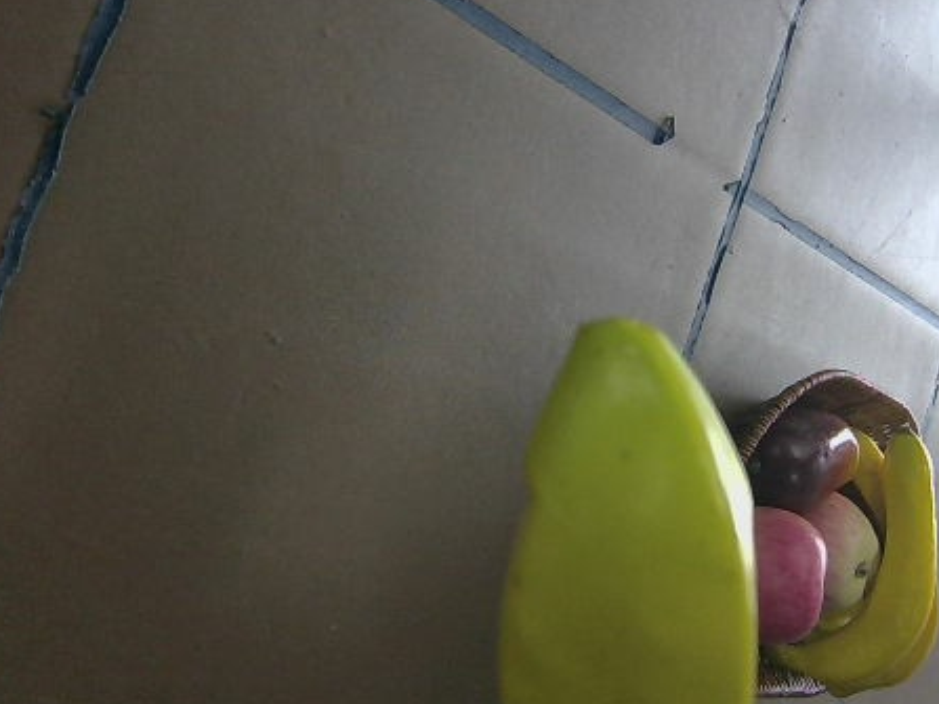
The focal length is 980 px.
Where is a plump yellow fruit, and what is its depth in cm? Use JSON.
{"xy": [858, 654], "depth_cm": 63.4}
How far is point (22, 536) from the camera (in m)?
0.345
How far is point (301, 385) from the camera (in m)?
0.416
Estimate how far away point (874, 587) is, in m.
0.664
